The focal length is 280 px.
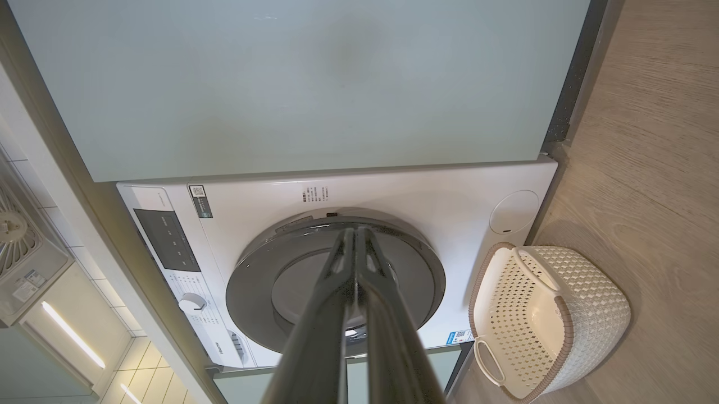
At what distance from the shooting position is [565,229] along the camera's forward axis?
0.544 meters

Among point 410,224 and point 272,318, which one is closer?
point 410,224

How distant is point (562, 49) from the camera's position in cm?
40.8

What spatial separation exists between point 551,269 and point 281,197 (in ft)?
1.533

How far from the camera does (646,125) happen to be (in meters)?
0.386

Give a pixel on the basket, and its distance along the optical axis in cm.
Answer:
[596, 303], 40.0 cm

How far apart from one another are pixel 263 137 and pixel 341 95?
136 millimetres

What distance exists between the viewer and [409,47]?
0.383 meters

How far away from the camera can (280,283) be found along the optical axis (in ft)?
1.906

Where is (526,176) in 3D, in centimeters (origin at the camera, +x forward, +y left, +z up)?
(52.1, -32.3, 4.5)

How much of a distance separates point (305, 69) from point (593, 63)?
0.494 metres

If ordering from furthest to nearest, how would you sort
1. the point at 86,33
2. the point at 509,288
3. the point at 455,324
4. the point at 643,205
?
the point at 455,324, the point at 509,288, the point at 643,205, the point at 86,33

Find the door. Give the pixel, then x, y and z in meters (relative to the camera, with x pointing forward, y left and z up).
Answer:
(253,287), at (0.542, 0.208, -0.174)

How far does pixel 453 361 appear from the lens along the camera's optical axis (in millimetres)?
865

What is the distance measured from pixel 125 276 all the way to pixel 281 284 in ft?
0.955

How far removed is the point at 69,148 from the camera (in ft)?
1.326

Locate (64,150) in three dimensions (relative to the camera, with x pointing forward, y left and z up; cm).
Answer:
(39.9, 44.9, 7.5)

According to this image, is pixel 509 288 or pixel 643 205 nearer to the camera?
pixel 643 205

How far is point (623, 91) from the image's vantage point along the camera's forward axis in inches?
16.34
